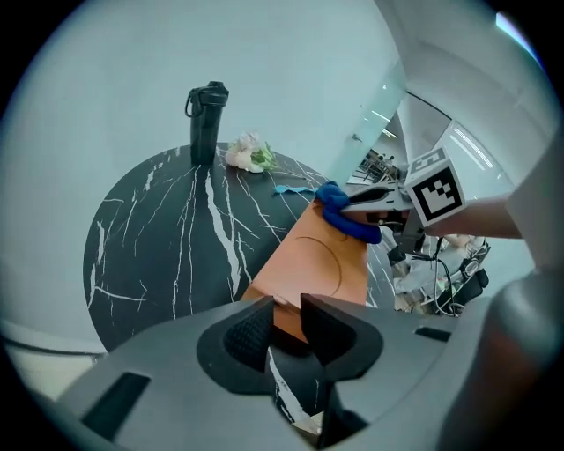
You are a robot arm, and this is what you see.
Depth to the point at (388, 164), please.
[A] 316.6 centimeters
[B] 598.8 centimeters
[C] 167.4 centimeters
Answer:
[A] 316.6 centimeters
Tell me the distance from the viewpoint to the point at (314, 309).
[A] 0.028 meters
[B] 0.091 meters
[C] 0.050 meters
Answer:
[B] 0.091 meters
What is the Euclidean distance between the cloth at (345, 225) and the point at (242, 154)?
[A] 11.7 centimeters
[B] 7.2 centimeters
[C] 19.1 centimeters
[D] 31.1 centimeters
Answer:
[D] 31.1 centimeters
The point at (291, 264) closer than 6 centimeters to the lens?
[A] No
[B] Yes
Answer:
[A] No
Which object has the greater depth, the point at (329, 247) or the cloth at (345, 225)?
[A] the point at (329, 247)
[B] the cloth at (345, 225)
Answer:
[B] the cloth at (345, 225)
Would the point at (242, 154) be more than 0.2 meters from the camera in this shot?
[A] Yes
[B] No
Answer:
[A] Yes
